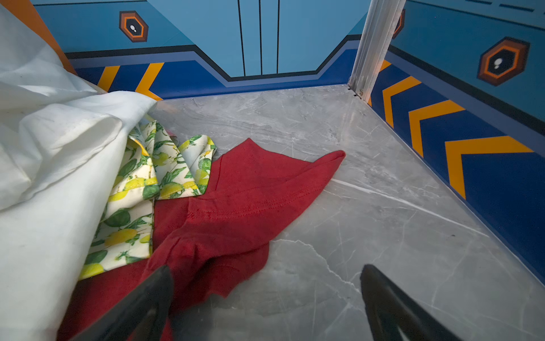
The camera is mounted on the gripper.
[INFO] farther target (the point at column 190, row 66, the point at column 56, row 167): The point at column 190, row 66
[INFO] nearer to lens (the point at column 125, row 263 / the point at column 94, row 132): The point at column 125, row 263
[INFO] the point at column 369, row 69 depth (from camera): 16.5 in
[INFO] distance between the point at column 56, row 167 and the point at column 161, row 78: 12.5 in
